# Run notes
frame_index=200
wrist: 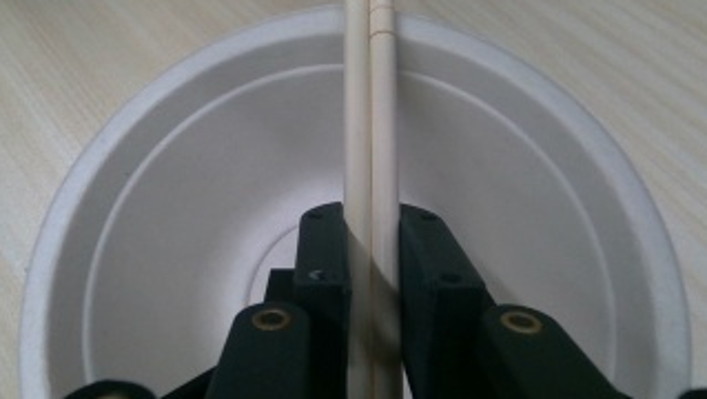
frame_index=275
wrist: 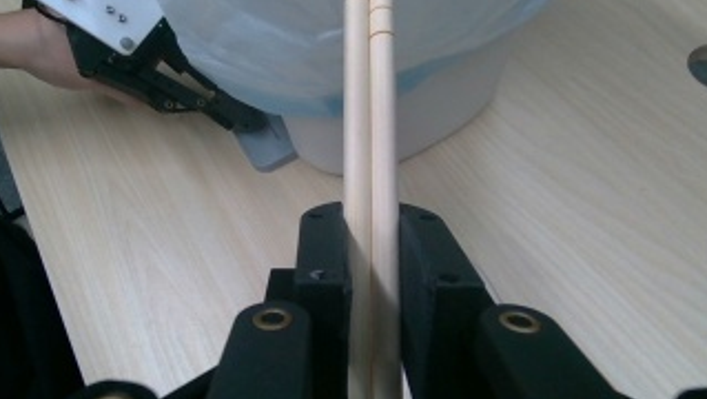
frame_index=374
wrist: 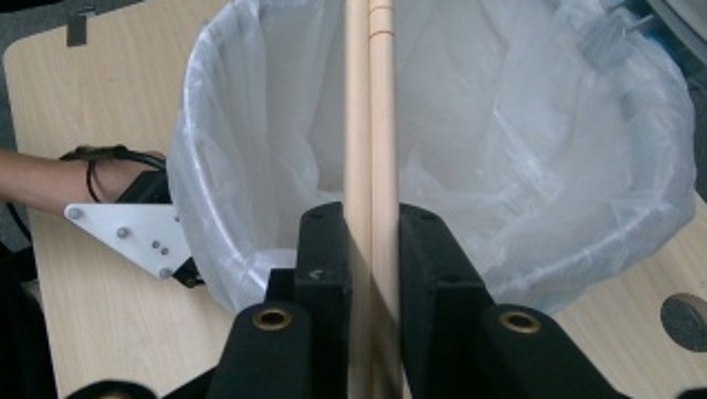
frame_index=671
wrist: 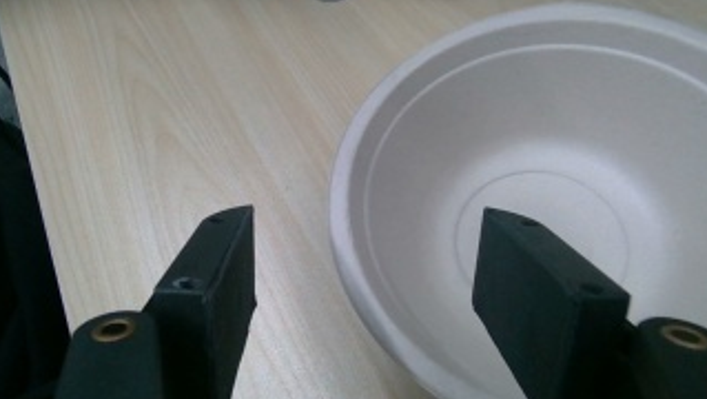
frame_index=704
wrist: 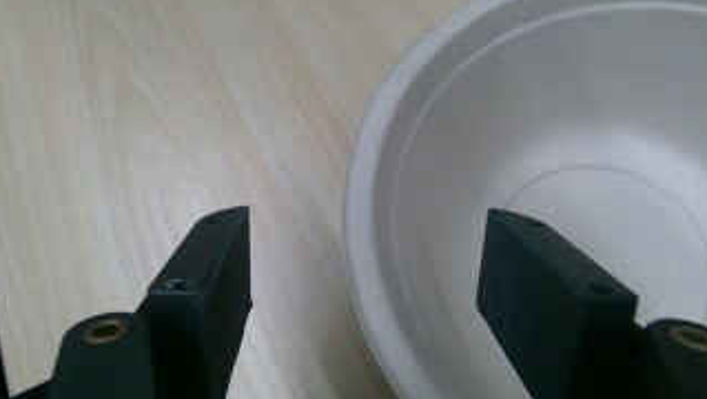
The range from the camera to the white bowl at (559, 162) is 15.0 cm.
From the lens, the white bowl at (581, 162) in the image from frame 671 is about 18.2 cm away.
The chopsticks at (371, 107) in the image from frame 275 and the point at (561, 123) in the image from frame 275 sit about 29.7 cm from each other.
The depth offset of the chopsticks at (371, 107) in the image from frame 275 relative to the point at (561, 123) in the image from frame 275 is -25.3 cm.
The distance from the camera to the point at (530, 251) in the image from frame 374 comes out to 20.2 cm.
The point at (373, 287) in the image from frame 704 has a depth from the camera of 9.9 cm.
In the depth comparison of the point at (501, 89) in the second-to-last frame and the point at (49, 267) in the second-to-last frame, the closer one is the point at (501, 89) in the second-to-last frame.
